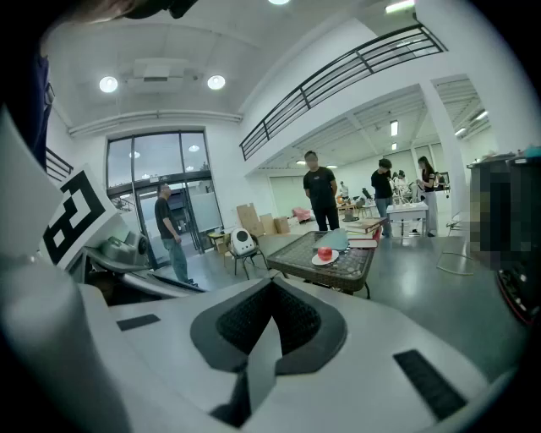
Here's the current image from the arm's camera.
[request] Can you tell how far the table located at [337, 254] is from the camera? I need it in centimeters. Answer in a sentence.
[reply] The distance from the camera to the table located at [337, 254] is 64.5 centimeters.
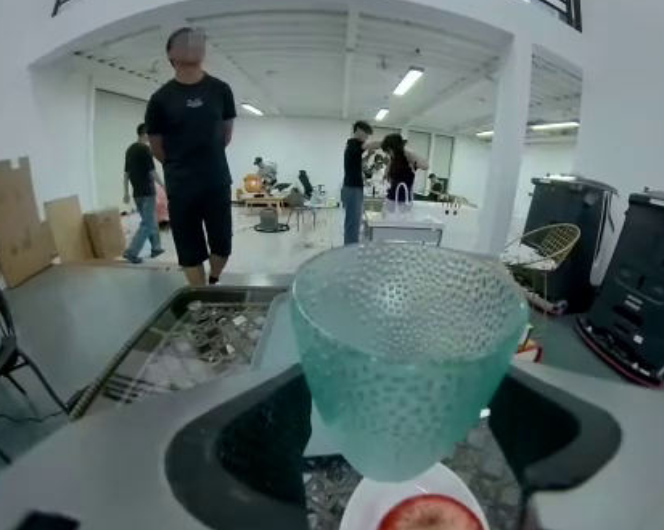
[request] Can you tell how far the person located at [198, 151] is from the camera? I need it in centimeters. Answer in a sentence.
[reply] The distance from the camera to the person located at [198, 151] is 113.8 centimeters.
